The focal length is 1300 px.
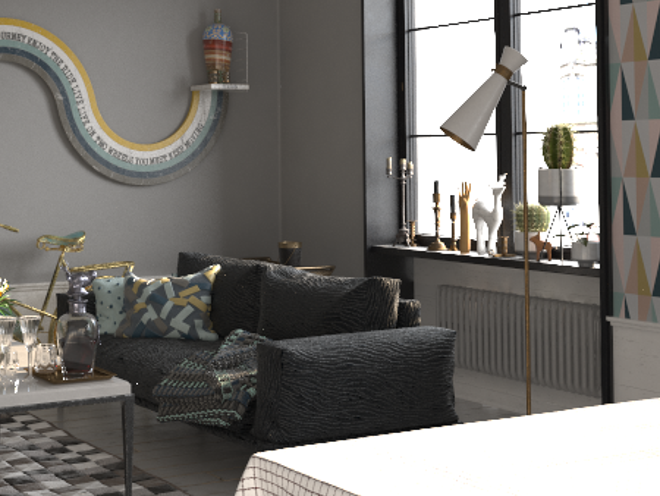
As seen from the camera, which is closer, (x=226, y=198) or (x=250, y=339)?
(x=250, y=339)

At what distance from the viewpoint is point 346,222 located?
7.43 m

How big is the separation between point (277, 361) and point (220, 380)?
12.1 inches

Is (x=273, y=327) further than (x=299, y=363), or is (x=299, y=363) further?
(x=273, y=327)

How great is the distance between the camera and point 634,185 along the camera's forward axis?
18.4ft

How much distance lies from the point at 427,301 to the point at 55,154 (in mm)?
2236

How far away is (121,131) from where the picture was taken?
7.42 meters

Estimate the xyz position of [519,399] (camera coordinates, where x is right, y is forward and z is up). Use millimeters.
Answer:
(940, 6694, -748)

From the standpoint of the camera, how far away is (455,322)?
6.94 metres

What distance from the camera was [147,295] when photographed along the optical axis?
6371mm

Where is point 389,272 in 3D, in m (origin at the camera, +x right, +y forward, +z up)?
(0.32, 7.30, -0.13)

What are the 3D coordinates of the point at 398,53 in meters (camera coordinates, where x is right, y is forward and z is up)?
(0.38, 7.26, 1.09)

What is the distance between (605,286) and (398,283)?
3.01 ft

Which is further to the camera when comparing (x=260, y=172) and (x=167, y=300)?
(x=260, y=172)

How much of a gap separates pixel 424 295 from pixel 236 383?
2404 mm

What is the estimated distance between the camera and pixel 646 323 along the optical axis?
5553 millimetres

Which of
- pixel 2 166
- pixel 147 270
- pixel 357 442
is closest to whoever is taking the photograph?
pixel 357 442

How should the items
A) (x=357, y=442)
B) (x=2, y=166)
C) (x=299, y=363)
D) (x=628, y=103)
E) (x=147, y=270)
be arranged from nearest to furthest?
(x=357, y=442) < (x=299, y=363) < (x=628, y=103) < (x=2, y=166) < (x=147, y=270)

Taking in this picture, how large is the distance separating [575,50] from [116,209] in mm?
43949

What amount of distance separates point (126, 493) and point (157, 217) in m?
3.16

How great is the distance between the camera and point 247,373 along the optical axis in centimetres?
515

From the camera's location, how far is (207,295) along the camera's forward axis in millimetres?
6347

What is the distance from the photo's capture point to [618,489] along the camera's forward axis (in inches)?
82.6
